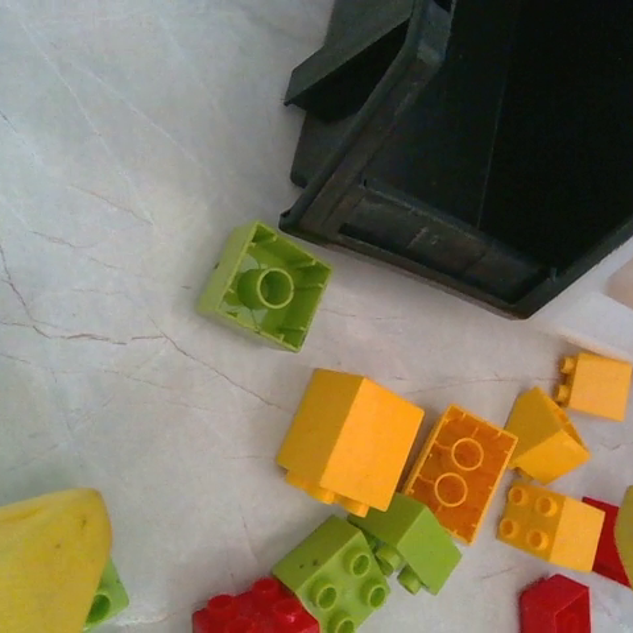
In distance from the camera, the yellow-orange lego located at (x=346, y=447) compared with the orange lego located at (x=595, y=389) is closer.
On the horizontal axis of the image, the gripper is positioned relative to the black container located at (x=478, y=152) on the left.
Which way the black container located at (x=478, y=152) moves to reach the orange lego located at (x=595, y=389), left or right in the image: right.
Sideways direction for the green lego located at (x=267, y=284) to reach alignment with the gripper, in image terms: right.
